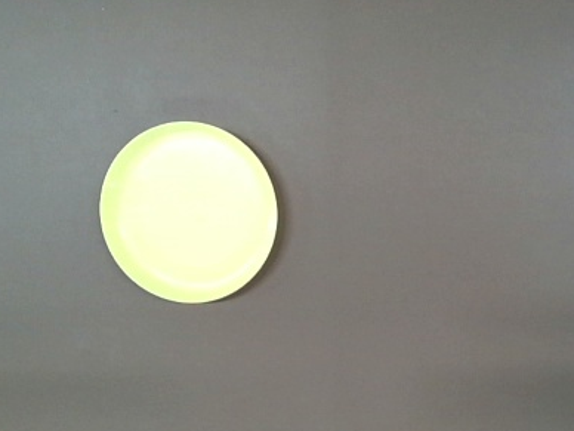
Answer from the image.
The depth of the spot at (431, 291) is 0.58 m.
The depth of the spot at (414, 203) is 0.58 m.
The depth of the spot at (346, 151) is 0.59 m.
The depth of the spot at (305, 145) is 0.59 m.
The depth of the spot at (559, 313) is 0.56 m.
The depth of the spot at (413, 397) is 0.58 m.
